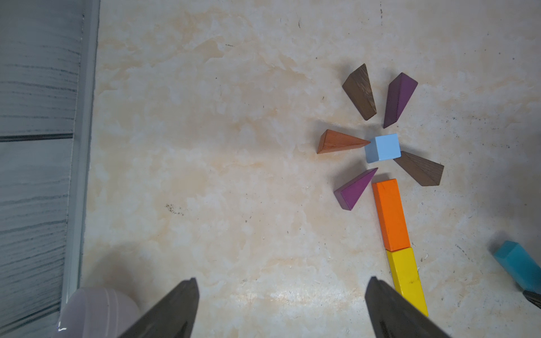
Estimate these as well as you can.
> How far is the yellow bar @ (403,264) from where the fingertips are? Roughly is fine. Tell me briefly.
approx 24 centimetres
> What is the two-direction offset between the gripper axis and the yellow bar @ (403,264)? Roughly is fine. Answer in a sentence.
Move 17 centimetres right and 12 centimetres down.
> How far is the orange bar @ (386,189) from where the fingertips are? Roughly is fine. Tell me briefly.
approx 22 centimetres
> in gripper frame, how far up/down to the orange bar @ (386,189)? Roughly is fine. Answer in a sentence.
You'd move 4 centimetres down.
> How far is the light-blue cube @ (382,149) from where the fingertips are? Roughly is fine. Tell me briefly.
approx 22 centimetres
